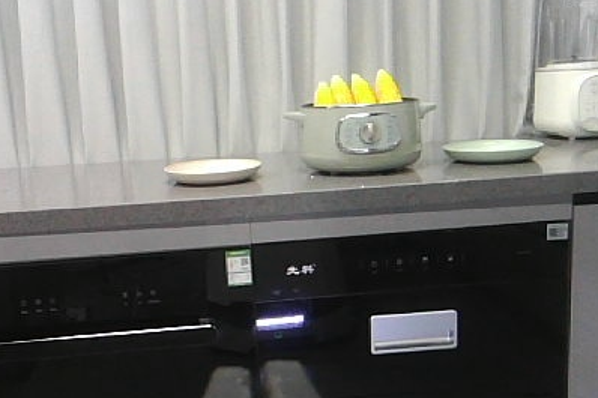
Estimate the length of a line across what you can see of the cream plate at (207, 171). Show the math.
Real size ~ 17.6 cm
Edge pixels: (164, 171), (256, 171)
Size in pixels = 256 - 164 = 92 px
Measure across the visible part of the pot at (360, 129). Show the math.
Real size ~ 12.2 cm
Edge pixels: (359, 105), (363, 171)
Size in pixels = sqrt((363 - 359)**2 + (171 - 105)**2) = 66 px
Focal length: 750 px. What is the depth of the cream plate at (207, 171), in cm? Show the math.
Depth = focal length * real size / size in pixels = 750 * 17.6 / 92 = 143.5 cm
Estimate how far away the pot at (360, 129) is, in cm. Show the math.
Depth = focal length * real size / size in pixels = 750 * 12.2 / 66 = 138.6 cm
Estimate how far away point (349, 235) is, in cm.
132.2
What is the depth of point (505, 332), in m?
1.389
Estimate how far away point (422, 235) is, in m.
1.335
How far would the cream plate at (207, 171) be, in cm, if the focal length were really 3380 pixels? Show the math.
Depth = focal length * real size / size in pixels = 3380 * 17.6 / 92 = 646.6 cm
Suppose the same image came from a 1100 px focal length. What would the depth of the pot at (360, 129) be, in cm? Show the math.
Depth = focal length * real size / size in pixels = 1100 * 12.2 / 66 = 203.3 cm
